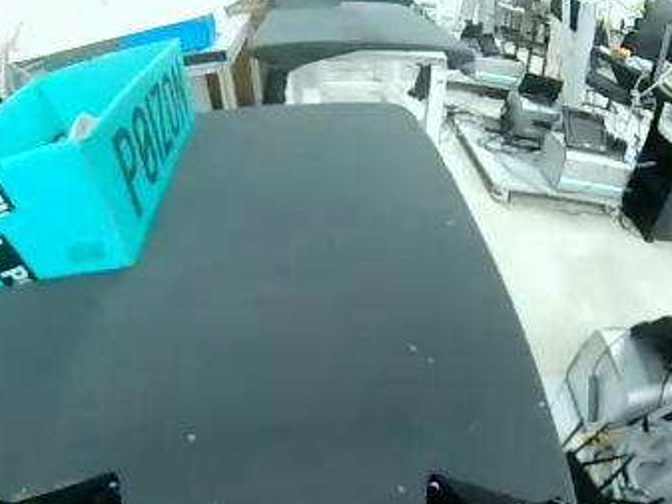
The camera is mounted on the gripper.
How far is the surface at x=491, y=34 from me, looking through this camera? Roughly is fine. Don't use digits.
two hundred ninety-eight centimetres
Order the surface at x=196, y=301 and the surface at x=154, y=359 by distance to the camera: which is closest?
the surface at x=154, y=359
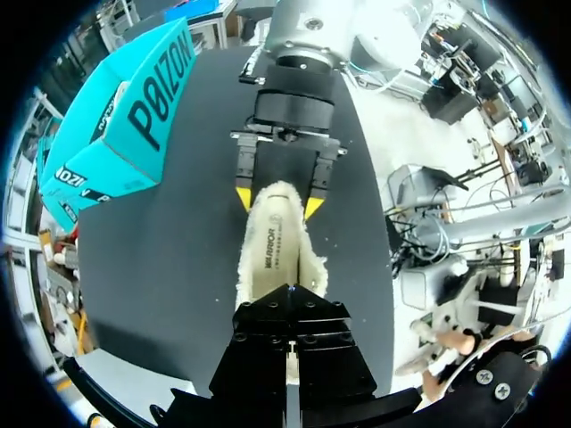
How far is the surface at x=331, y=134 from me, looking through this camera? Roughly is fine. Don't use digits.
thirty-one centimetres
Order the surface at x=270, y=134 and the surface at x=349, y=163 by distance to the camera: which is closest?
the surface at x=270, y=134
